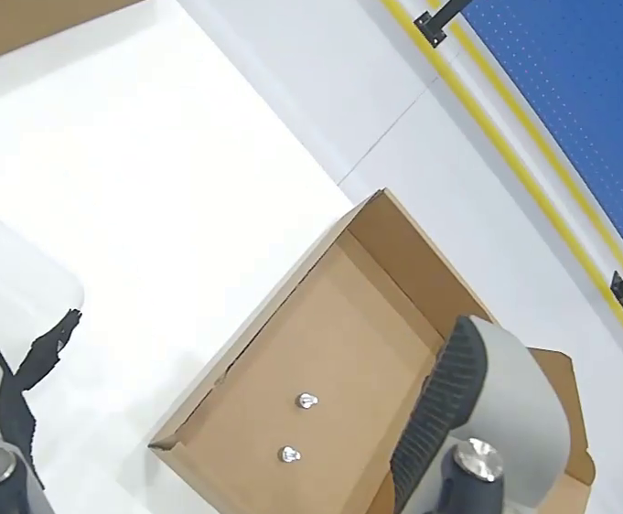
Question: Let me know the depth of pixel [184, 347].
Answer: 35.4 centimeters or so.

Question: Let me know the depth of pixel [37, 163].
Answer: 33.3 centimeters or so.

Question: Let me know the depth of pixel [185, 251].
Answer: 38.4 centimeters or so.

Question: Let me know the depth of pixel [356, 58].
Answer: 166.9 centimeters or so.

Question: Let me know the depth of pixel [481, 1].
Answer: 186.0 centimeters or so.

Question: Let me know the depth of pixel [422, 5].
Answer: 195.5 centimeters or so.

